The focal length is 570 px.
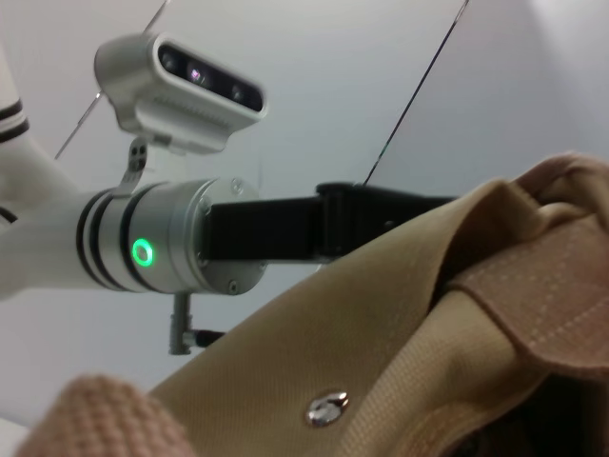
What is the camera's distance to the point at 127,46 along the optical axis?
0.23 meters

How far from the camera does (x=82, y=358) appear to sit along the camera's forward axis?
2.442 feet

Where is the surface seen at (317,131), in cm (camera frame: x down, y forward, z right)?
(-15.1, 88.9, 1.0)

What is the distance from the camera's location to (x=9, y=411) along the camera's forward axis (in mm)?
711

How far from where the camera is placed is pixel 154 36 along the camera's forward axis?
22.9 cm

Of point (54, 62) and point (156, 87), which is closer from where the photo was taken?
point (156, 87)

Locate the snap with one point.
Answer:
(325, 408)

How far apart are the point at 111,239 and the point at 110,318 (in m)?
0.56

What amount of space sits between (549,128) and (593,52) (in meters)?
0.13

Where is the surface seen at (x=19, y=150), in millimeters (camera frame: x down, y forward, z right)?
(-42, 310, -155)

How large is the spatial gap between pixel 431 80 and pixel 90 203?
85.1 cm

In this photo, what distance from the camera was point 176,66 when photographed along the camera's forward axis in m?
0.24

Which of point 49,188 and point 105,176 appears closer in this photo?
point 49,188

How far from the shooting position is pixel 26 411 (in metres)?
0.72

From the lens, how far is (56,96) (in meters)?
0.68

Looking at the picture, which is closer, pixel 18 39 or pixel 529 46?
pixel 18 39

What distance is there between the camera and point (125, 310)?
0.76 meters

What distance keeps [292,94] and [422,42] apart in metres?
0.28
